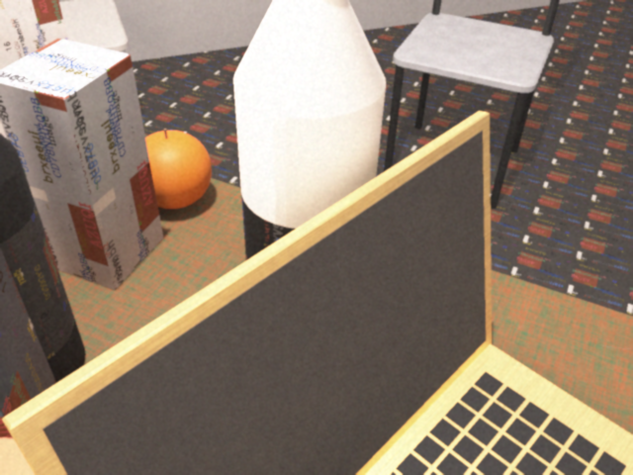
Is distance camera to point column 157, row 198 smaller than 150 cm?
yes

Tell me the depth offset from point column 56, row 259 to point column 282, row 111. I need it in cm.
-22.7

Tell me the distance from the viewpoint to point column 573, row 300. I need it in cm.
55.7

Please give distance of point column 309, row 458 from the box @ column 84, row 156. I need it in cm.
27.2

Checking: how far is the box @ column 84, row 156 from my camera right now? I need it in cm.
46.5

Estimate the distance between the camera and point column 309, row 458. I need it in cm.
36.3

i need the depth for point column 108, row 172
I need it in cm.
49.7

